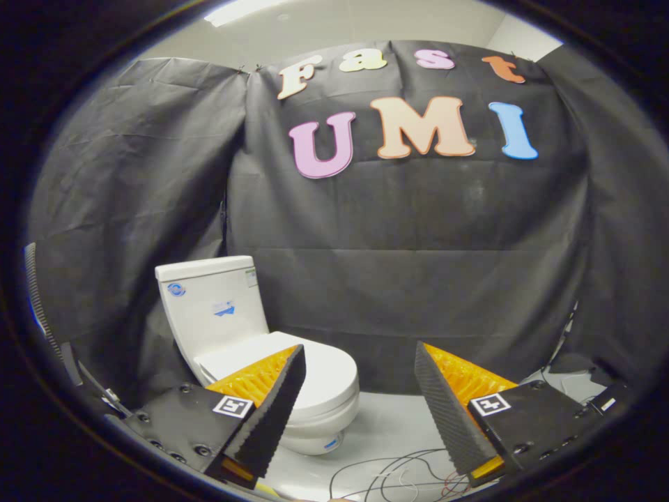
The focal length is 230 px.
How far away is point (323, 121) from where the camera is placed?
787 millimetres

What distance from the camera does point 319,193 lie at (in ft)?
2.789

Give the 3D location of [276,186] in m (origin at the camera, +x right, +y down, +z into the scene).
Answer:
(-0.253, -0.314, 0.920)

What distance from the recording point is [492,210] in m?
0.623

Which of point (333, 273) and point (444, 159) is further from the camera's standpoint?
point (333, 273)

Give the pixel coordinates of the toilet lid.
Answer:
(325, 369)

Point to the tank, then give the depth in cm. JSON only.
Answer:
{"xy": [210, 300], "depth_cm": 59.4}

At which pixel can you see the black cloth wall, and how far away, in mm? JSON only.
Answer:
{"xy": [437, 279], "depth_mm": 717}

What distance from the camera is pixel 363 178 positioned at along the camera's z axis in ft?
2.523

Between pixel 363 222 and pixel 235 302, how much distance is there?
1.746 feet

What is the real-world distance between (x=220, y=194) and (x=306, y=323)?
2.494 feet

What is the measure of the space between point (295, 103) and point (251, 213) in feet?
2.017

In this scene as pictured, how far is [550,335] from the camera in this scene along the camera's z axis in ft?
1.741

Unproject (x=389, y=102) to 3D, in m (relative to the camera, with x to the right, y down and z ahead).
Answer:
(0.176, -0.635, 0.657)

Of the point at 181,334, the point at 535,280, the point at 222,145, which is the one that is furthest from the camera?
the point at 222,145

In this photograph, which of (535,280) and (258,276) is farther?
(258,276)

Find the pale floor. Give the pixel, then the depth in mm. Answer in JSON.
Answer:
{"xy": [395, 418], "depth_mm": 538}

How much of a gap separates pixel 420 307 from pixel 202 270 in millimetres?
723

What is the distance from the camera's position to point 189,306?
528 millimetres

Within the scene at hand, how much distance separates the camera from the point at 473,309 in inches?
26.45

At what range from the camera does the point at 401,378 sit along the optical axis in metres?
0.770
